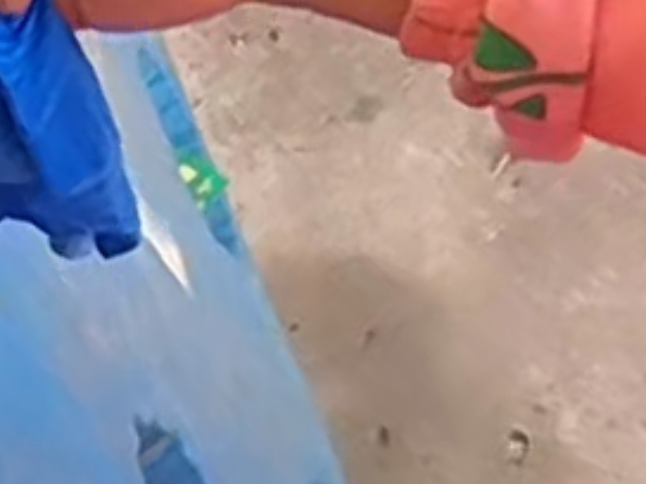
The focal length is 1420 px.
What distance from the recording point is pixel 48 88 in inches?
16.57

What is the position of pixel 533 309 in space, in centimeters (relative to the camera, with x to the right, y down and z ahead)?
(20.3, 6.6, 142.6)

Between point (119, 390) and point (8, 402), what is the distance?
0.539 ft

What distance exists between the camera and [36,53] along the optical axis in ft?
1.36

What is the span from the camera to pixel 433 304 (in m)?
1.42

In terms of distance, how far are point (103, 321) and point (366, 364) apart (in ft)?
1.83

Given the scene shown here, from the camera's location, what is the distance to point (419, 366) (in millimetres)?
1405

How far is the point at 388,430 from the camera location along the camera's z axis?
138.2 cm

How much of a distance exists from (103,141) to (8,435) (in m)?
0.28

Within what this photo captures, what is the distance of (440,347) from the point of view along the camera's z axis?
140.9 centimetres

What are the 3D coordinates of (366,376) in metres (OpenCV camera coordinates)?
(0.041, 0.131, 1.402)

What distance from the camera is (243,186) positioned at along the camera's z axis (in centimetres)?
144.0

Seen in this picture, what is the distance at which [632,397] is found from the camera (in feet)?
4.70

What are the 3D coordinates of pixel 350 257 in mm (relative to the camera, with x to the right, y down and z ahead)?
(26, 15, 1437)

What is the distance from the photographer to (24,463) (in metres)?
0.69

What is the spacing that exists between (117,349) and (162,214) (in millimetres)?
297
